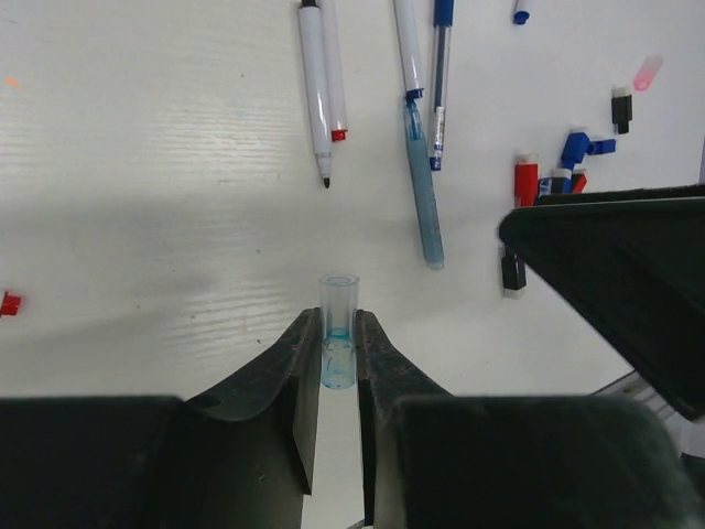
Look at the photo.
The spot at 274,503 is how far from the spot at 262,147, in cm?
Approximately 16.6 cm.

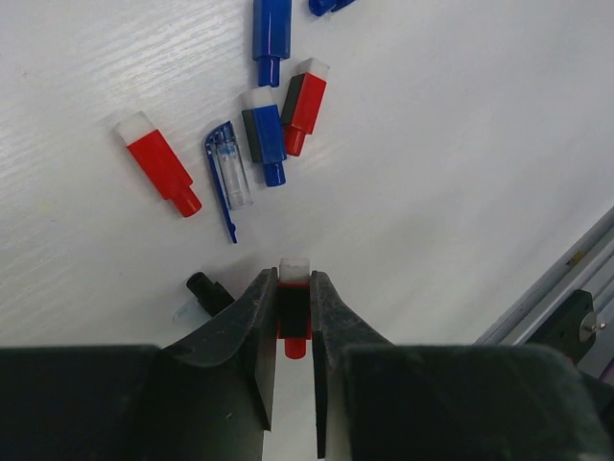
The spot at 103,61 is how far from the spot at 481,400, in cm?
Approximately 15.0 cm.

